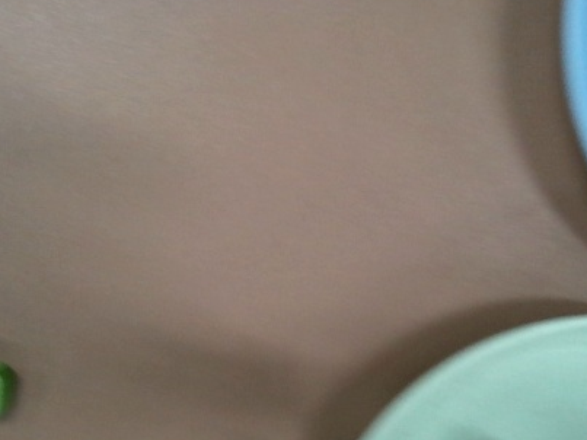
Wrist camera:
the spot at <446, 385> camera range: 21 cm.
distance from camera to the spot at <319, 169>: 21 cm.
the spot at <458, 401> camera depth: 21 cm.
